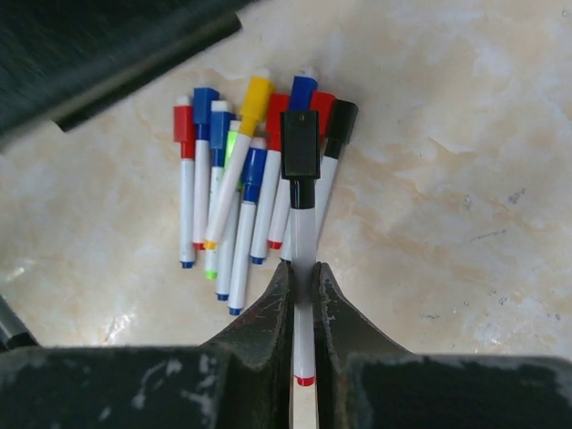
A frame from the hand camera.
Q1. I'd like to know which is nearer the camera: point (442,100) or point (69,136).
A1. point (442,100)

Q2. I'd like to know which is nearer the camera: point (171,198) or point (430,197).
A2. point (430,197)

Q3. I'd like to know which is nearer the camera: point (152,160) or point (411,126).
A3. point (411,126)

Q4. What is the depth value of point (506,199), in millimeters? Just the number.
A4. 204

